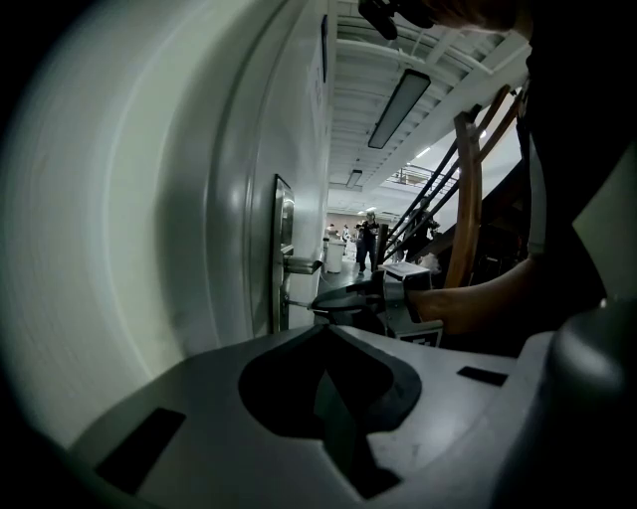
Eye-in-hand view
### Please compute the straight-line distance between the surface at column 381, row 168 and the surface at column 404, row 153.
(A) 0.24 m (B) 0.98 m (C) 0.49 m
(B) 0.98 m

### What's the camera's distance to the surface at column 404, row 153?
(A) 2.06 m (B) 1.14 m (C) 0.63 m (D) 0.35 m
(A) 2.06 m

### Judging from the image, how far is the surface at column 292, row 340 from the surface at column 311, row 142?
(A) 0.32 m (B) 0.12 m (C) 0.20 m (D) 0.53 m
(D) 0.53 m

